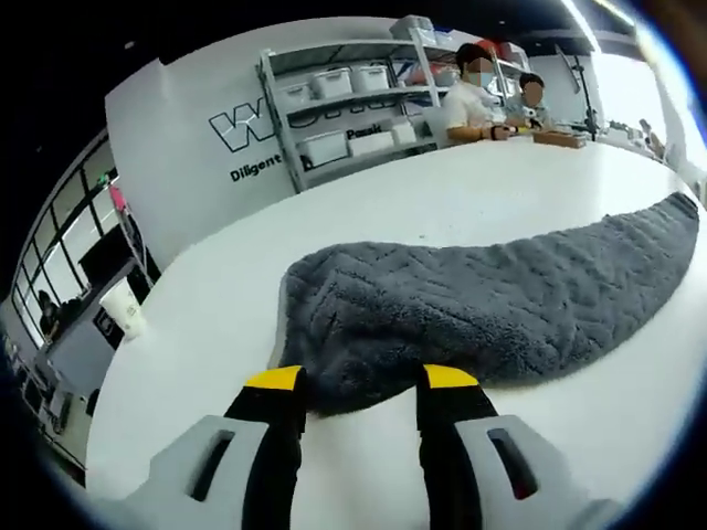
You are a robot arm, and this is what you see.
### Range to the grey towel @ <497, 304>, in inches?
4.4 inches.

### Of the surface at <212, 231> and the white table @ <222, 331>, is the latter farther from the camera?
No.

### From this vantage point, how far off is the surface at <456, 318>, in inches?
4.3 inches.

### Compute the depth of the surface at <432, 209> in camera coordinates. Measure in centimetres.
32.7 centimetres.

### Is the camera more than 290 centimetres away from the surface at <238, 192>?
No.

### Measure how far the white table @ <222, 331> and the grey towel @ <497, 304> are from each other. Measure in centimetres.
24.4 centimetres.

